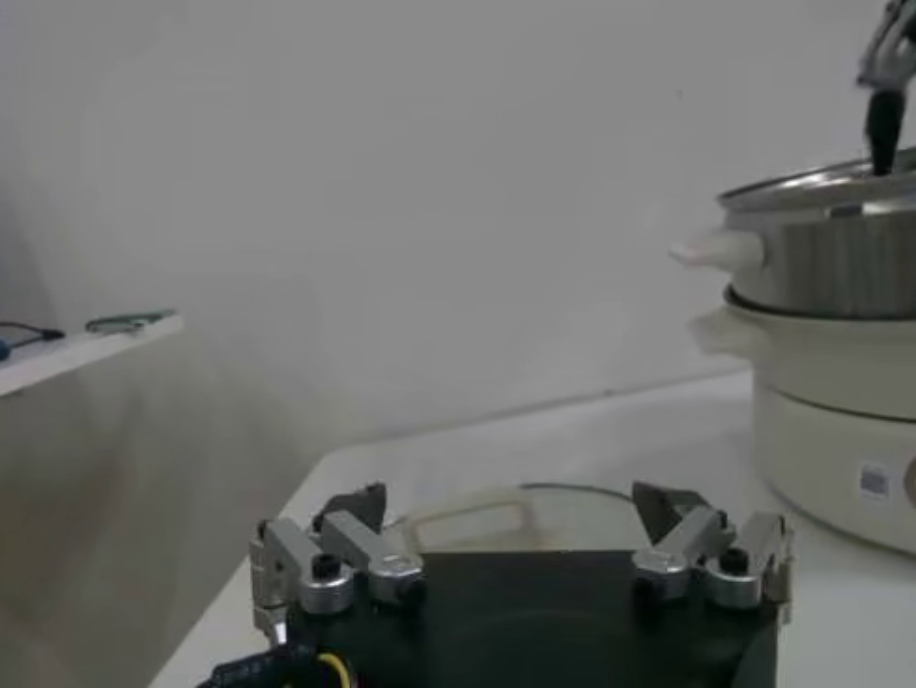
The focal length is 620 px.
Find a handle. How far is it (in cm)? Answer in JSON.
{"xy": [724, 249], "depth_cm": 39.6}
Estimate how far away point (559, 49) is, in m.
0.67
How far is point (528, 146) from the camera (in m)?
0.69
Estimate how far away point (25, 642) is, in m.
0.89
